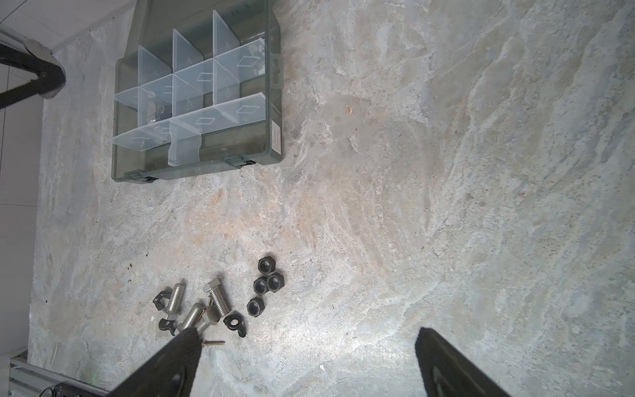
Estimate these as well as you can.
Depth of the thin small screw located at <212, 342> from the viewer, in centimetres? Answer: 33.6 centimetres.
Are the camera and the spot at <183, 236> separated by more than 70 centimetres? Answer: no
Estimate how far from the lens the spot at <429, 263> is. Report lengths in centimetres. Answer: Its depth is about 24.2 centimetres.
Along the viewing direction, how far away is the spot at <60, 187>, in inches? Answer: It's 20.5 inches away.
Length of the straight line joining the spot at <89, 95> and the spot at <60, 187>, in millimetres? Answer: Around 212 millimetres, point to point.
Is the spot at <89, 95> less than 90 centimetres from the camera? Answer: yes
